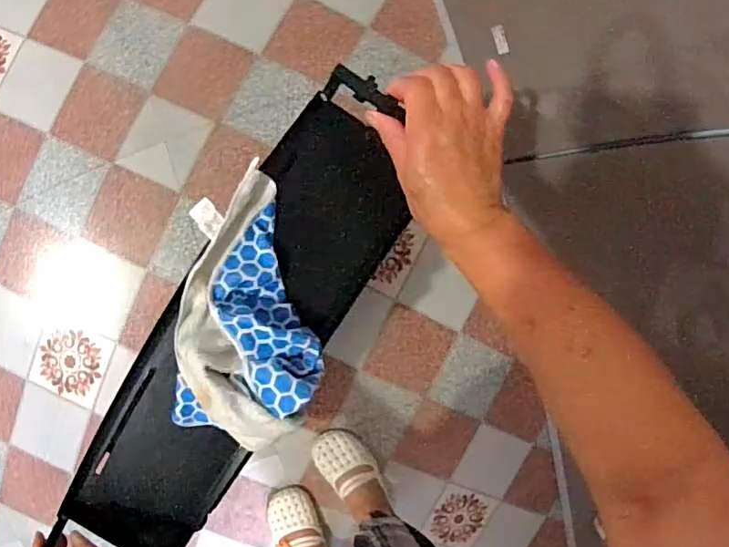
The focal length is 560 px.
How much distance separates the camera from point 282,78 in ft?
3.153

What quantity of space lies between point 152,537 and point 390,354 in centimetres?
61.5

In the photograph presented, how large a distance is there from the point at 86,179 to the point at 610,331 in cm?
88.6

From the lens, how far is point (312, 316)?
569 millimetres

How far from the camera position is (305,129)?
1.608ft

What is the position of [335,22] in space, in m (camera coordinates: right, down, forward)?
(-0.053, -0.460, 0.953)

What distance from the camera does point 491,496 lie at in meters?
1.127

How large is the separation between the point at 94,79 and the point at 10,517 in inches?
34.81

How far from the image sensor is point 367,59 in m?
0.966

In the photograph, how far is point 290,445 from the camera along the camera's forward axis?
1.007 meters

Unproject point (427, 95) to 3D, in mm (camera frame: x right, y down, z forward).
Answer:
(43, -126, 380)

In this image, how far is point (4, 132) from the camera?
33.47 inches

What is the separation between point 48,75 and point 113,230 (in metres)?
0.320

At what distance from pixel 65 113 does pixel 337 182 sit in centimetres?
63.1

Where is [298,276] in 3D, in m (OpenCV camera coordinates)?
(-0.063, 0.002, 0.531)

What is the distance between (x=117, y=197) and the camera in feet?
2.984

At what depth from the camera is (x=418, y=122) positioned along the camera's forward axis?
377 mm

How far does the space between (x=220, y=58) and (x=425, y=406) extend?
758 millimetres
